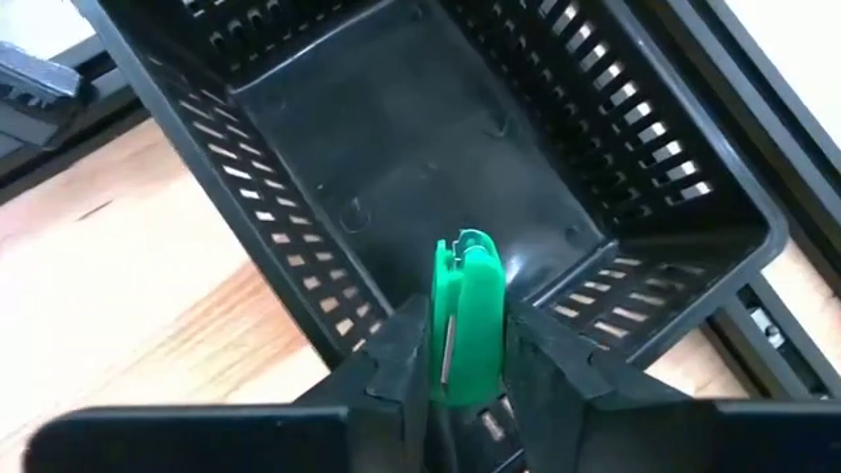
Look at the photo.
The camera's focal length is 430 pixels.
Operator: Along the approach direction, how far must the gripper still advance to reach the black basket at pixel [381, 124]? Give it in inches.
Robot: 2.5 inches
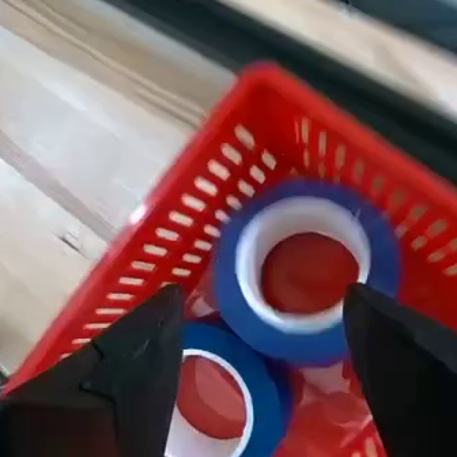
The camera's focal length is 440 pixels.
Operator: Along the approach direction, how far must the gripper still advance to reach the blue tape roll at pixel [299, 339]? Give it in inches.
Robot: 1.0 inches
